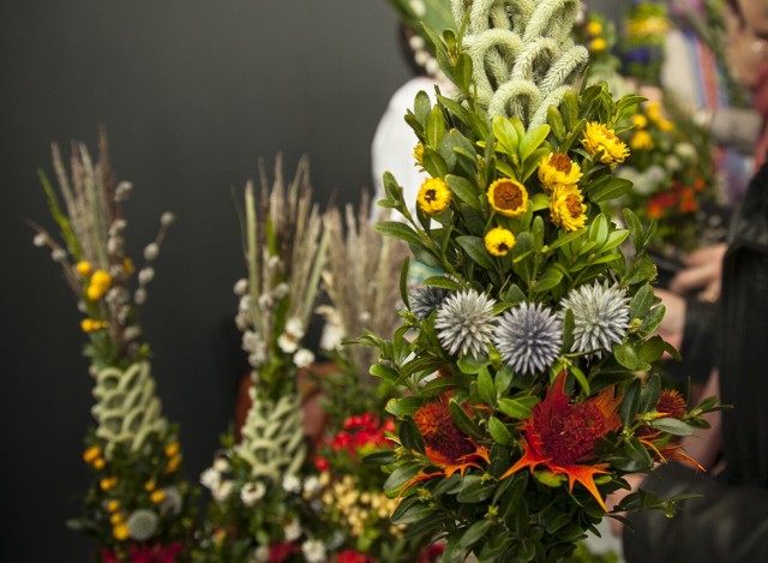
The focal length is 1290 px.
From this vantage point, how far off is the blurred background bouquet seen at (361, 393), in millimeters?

The distance from the camera to the blurred background bouquet seen at (361, 393) is 1306 millimeters.

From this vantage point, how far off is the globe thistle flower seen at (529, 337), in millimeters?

The distance from the camera to the globe thistle flower seen at (529, 337) is 848 millimeters.

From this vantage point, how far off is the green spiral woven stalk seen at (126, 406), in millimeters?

The distance from the camera to the green spiral woven stalk seen at (126, 406) is 1331 millimeters.

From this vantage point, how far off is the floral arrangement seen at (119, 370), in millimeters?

The distance from the camera to the floral arrangement seen at (119, 370) is 1326 millimeters.

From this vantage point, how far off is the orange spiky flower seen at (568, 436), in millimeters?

The distance from the camera to the orange spiky flower seen at (568, 436) is 853 millimeters.

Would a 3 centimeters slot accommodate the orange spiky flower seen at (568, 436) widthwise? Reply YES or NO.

NO

